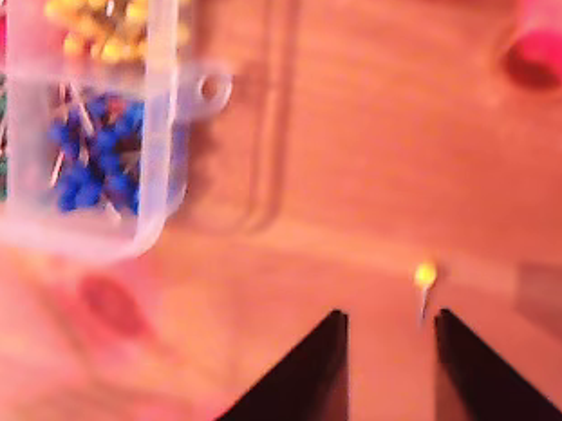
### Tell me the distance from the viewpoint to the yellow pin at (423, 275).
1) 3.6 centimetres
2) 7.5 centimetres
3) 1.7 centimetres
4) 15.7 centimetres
4) 15.7 centimetres

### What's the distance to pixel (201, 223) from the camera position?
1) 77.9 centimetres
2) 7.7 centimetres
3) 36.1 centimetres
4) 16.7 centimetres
4) 16.7 centimetres

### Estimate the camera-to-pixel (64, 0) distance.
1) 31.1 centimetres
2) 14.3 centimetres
2) 14.3 centimetres

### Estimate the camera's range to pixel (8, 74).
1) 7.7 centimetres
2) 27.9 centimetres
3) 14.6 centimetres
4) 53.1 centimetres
3) 14.6 centimetres

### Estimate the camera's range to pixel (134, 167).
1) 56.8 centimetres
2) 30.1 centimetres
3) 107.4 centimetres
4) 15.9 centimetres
4) 15.9 centimetres

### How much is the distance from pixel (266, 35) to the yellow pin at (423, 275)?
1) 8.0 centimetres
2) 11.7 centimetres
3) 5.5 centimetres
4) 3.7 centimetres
3) 5.5 centimetres

